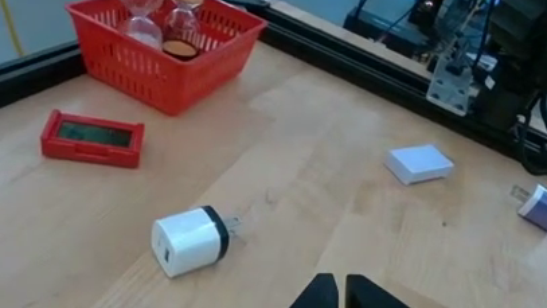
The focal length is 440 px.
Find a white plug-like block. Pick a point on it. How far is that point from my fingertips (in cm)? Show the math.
Where the fingertips would meet: at (339, 289), depth ≈ 11.0 cm
White plug-like block: at (191, 241), depth ≈ 23.6 cm
Ahead = object depth - fingertip depth = 23.6 - 11.0 = 12.6 cm
Right of the fingertips ≈ -6.9 cm
Down from the fingertips ≈ -0.4 cm
Straight-line distance = √(ahead² + right² + down²) = √(12.6² + (-6.9)² + (-0.4)²) = 14.4 cm
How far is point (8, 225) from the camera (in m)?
0.241
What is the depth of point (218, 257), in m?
0.256
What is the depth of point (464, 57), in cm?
60.4
